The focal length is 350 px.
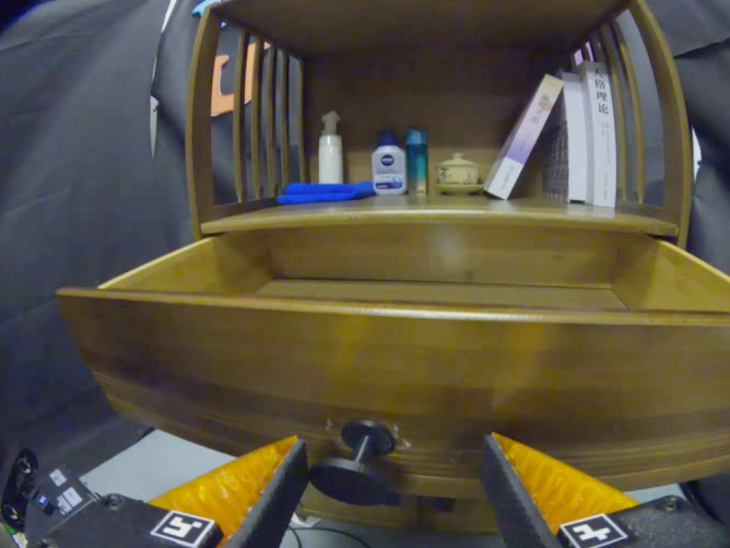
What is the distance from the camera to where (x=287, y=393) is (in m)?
0.15

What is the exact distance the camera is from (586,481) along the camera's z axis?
0.08 meters

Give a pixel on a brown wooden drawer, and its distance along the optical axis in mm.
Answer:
(449, 371), 129 mm

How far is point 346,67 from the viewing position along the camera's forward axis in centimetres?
59.2

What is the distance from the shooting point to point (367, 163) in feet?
2.12

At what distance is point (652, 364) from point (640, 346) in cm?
1.4

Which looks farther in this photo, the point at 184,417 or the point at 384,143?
the point at 384,143

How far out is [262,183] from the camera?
53.1 cm

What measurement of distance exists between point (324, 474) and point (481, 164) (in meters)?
0.62

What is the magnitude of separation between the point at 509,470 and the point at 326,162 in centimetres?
62.0

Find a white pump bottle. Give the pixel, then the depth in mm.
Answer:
(330, 151), 610 mm

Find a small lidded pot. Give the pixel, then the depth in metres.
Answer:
(457,172), 0.536 metres

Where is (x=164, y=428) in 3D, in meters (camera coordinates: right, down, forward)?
(-0.152, 0.122, 0.202)

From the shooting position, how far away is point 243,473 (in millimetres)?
100

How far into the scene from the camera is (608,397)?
0.356ft

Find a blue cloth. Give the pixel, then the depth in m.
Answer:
[324, 193], 0.533 m

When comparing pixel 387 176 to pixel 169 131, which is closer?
pixel 387 176

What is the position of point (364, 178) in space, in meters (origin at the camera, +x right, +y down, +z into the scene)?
(-0.004, -0.210, 0.657)

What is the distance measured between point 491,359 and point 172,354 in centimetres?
16.6

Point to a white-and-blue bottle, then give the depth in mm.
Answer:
(388,168), 584 mm

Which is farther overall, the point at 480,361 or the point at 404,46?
the point at 404,46

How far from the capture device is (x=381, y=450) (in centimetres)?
14.4
